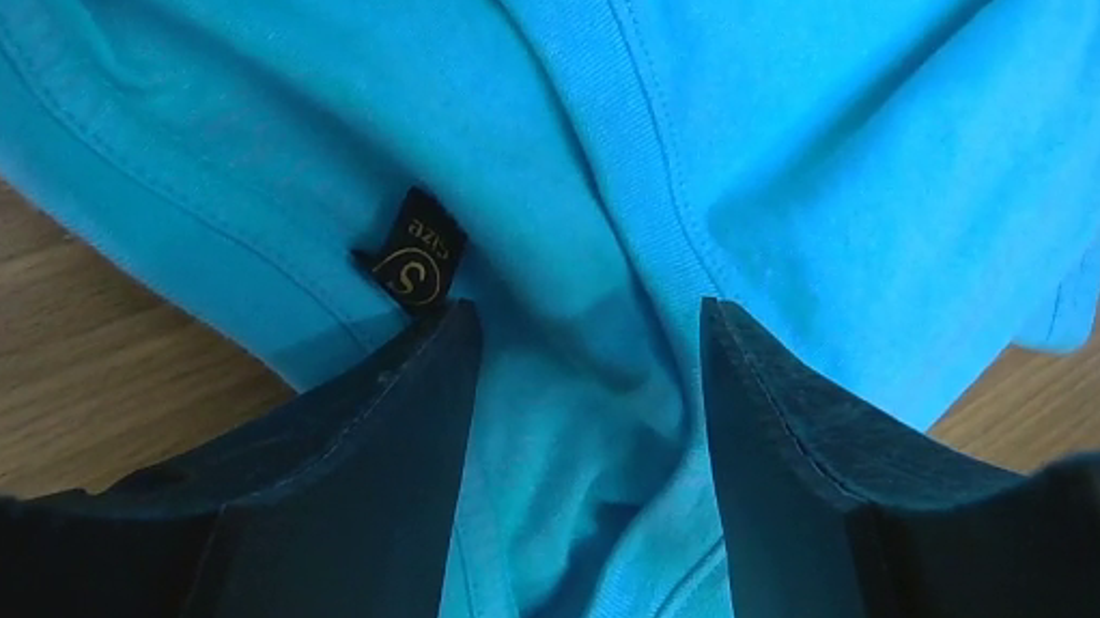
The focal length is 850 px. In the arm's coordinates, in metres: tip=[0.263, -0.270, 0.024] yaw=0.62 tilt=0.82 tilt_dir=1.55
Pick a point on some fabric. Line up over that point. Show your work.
Fabric: at (812, 11)
Spot straight below the gripper: (576, 309)
Error right in the image ≈ 0.058 m
Error up in the image ≈ 0.051 m
Image right, in the arm's axes = (cos(yaw), sin(yaw)) = (cos(0.62), sin(0.62)) = (0.814, 0.581)
Image up, in the arm's axes = (-sin(yaw), cos(yaw)) = (-0.581, 0.814)
Move = error right × image right + error up × image up = 0.058 × (0.814, 0.581) + 0.051 × (-0.581, 0.814) = (0.018, 0.075) m
Goal = tip + move = (0.263, -0.270) + (0.018, 0.075) = (0.281, -0.195) m
Distance to move = √(0.018² + 0.075²) = 0.077 m
Lined up to begin with (within 0.02 m)? 0.077 ≥ 0.02, so no
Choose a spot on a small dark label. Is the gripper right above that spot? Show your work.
Small dark label: at (414, 265)
Spot straight below the gripper: (576, 309)
Error right in the image ≈ -0.029 m
Error up in the image ≈ 0.013 m
Image right, in the arm's axes = (cos(yaw), sin(yaw)) = (cos(0.62), sin(0.62)) = (0.814, 0.581)
Image up, in the arm's axes = (-sin(yaw), cos(yaw)) = (-0.581, 0.814)
Move = error right × image right + error up × image up = -0.029 × (0.814, 0.581) + 0.013 × (-0.581, 0.814) = (-0.031, -0.006) m
Goal = tip + move = (0.263, -0.270) + (-0.031, -0.006) = (0.232, -0.276) m
Distance to move = √((-0.031)² + (-0.006)²) = 0.032 m
Lined up (within 0.02 m)? 0.032 ≥ 0.02, so no
